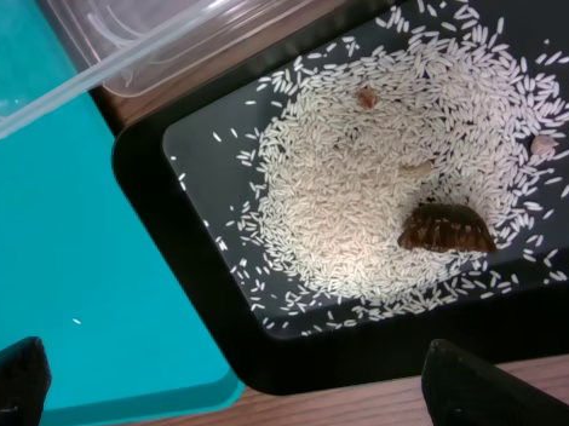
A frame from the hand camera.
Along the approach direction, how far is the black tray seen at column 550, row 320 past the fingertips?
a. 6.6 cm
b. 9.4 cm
b
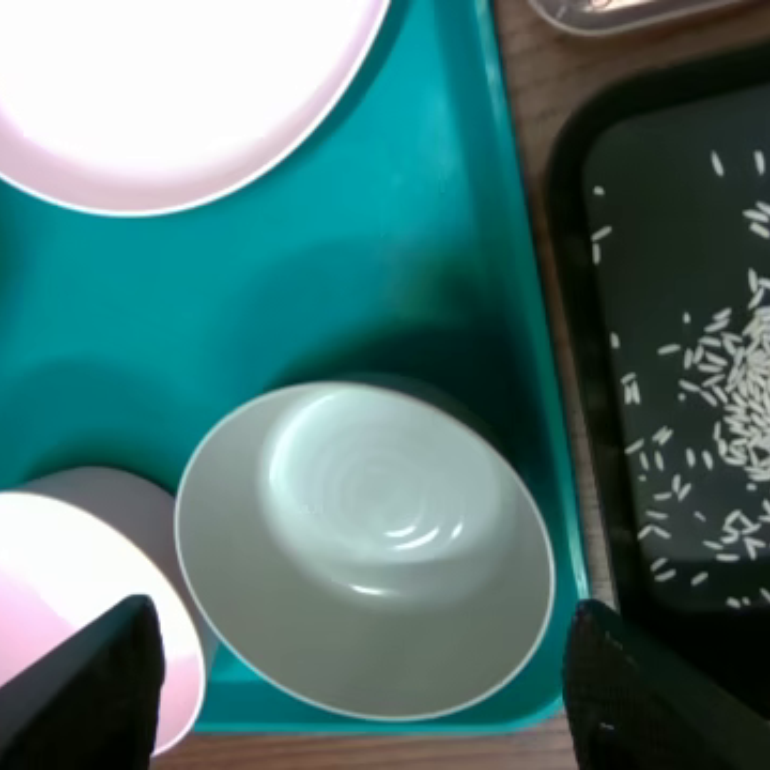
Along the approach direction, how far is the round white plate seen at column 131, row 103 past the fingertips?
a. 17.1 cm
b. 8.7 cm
a
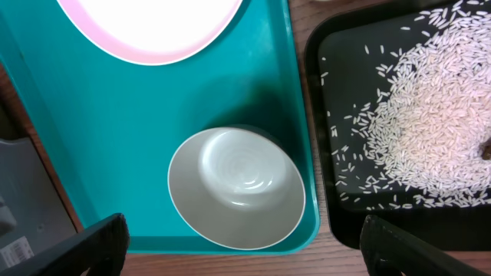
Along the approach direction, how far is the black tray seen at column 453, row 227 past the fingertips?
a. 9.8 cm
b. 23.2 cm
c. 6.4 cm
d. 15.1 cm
a
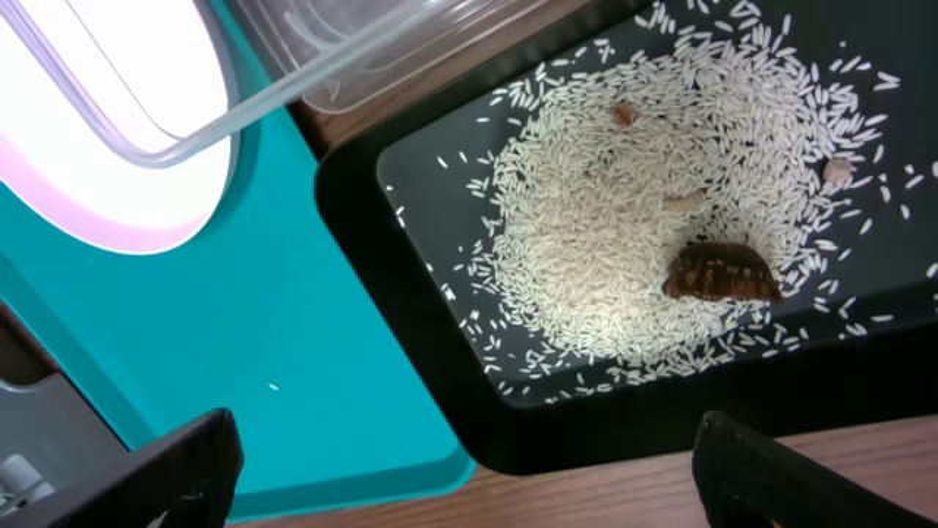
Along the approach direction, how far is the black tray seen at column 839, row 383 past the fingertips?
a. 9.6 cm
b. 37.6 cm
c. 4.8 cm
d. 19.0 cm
a
